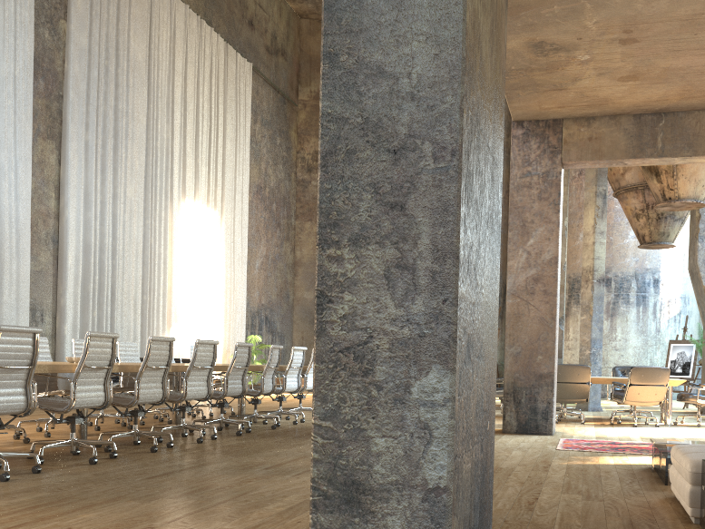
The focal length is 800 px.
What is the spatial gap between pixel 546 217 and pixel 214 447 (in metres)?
5.03

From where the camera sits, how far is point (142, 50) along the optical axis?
16.9m

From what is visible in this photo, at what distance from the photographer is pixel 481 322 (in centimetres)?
288

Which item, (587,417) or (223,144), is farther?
(223,144)

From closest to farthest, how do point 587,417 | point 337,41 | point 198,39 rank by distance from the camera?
point 337,41, point 587,417, point 198,39

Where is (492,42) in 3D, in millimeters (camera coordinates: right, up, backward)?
(512, 803, -3075)

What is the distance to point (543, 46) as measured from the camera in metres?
7.89

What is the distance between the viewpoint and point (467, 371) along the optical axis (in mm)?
2567

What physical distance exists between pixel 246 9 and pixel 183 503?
1972 centimetres

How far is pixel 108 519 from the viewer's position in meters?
3.93

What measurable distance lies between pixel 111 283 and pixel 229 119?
678 centimetres

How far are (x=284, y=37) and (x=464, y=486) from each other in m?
23.8

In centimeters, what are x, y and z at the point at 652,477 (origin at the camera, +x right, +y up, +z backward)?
(233, -164, -601)

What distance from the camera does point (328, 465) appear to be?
94.6 inches

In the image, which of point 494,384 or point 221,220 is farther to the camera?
point 221,220

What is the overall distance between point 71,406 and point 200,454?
51.6 inches

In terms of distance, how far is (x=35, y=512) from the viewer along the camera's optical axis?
4.07 meters

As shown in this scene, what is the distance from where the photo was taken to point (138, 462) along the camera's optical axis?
6.16 m

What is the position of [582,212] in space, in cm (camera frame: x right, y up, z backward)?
(651, 143, -2306)

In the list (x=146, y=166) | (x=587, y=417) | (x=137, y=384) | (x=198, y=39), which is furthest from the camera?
(x=198, y=39)

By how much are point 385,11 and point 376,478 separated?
141 centimetres

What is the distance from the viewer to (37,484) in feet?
16.2

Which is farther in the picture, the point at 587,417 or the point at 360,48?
the point at 587,417
